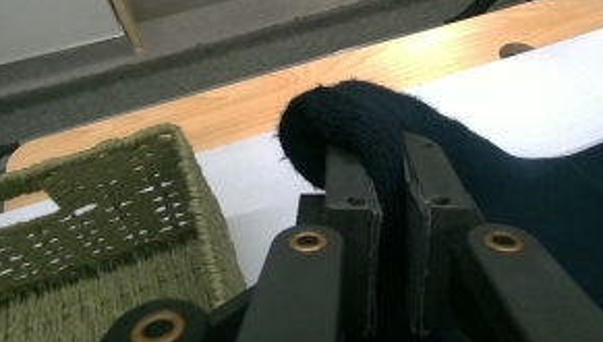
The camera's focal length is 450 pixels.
Please tell me the depth of point x=280, y=222 as seen from the camera.
Somewhere near 370 mm.
Please tell me the depth of point x=330, y=146 as seen from the camera.
Somewhere near 102 mm.
Please tell me the depth of point x=44, y=139 as seen from the camera.
Somewhere near 469 mm.
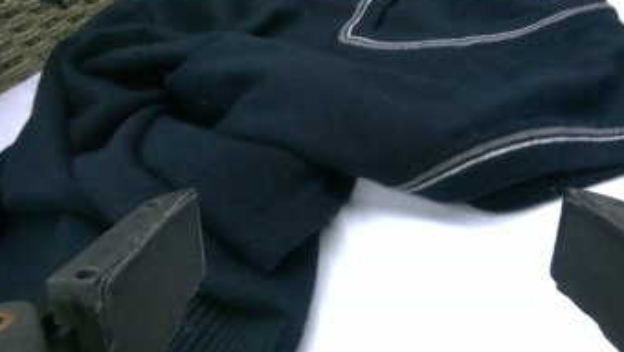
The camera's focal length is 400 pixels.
Please tell me the depth of point x=340, y=164 as seen from the camera.
Somewhere near 200 mm.
Please tell me the depth of point x=421, y=154 as seen from the camera.
Somewhere near 195 mm.
Please tell me the depth of point x=230, y=77 as seen from the camera.
Somewhere near 228 mm.
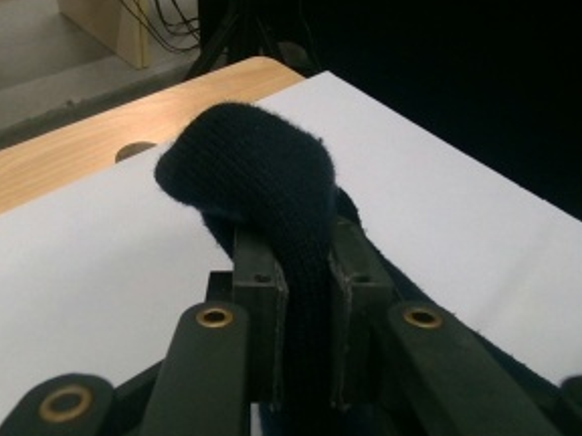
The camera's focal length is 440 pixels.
Please tell me the depth of point x=322, y=311 as seen from the camera.
Somewhere near 90 mm.
Please tell me the depth of point x=546, y=126 as seen from the camera.
Somewhere near 788 mm.
Please tell me the depth of point x=223, y=200 as seen from the camera.
Somewhere near 96 mm.
